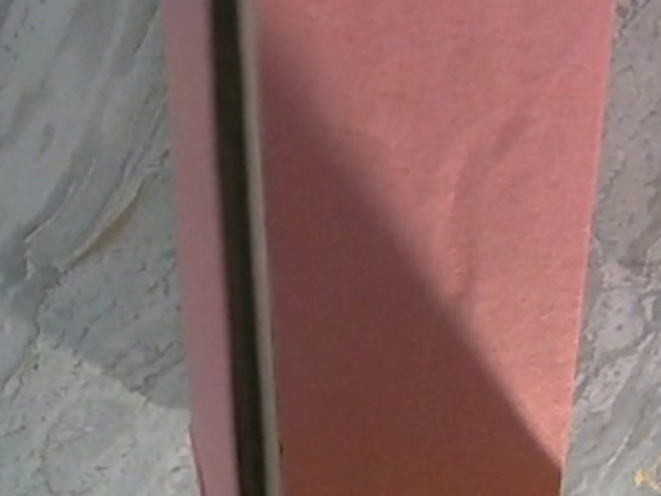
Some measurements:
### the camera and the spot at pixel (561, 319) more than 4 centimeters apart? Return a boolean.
true

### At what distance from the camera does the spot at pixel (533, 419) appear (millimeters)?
72 millimeters

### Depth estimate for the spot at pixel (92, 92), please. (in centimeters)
18.3 centimeters

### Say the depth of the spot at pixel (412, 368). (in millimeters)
67 millimeters

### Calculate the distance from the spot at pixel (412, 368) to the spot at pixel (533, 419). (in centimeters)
1.3 centimeters

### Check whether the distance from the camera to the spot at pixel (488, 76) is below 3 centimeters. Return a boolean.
false

